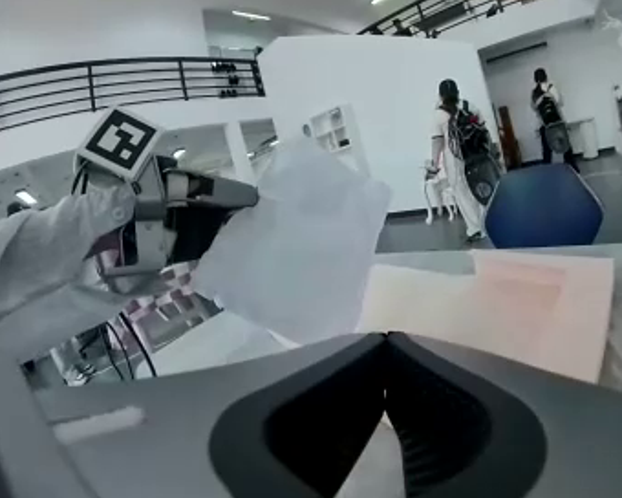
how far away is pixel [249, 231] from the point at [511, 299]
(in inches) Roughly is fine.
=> 15 in
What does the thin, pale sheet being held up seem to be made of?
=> Paper or thin plastic
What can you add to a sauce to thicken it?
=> Cornstarch mixed with cold water
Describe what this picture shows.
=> A hand-held gripper with a square black-and-white marker holds up a thin, pale sheet in a large white room, with people wearing backpacks in the background.
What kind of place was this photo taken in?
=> It was taken inside a large, bright indoor space with white walls and a railed upper level.
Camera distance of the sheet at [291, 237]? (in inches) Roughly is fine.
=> 13 in
